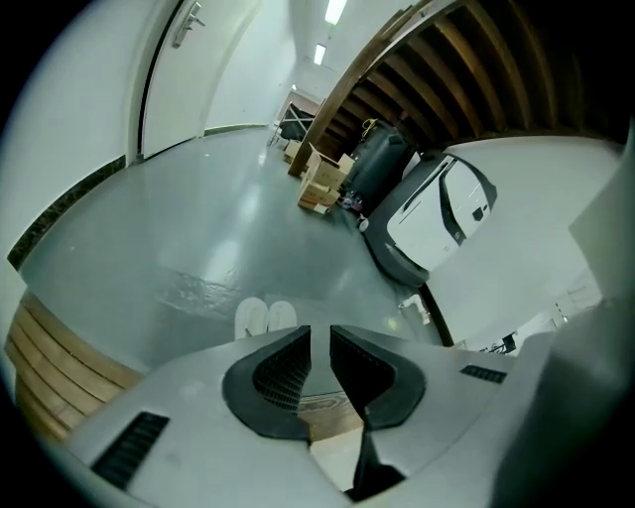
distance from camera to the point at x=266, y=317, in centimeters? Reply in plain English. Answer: The point at x=266, y=317 is at a depth of 51.1 cm.
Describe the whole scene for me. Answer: A gripper with black jaws is at the bottom of a wide-angle indoor view, above a glossy grey-green floor. A white door is on the left, and cardboard boxes sit near a dark object and a white and black object on the right. A brown slatted wooden structure is at the top right, and ceiling lights shine at the far end.
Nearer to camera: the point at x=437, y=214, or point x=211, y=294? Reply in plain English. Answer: The nearer to the camera, of the point at x=437, y=214 and point x=211, y=294, is point x=211, y=294.
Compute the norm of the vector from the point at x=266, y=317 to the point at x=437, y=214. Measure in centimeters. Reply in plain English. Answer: The Euclidean distance from the point at x=266, y=317 to the point at x=437, y=214 measures 119.6 cm.
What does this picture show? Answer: It shows an indoor space with a shiny floor, a white door, cardboard boxes and a brown wooden structure, seen past the black jaws of a gripper.
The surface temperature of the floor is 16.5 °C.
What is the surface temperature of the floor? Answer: 16.5 °C
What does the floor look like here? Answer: It is a smooth, shiny grey-green floor.
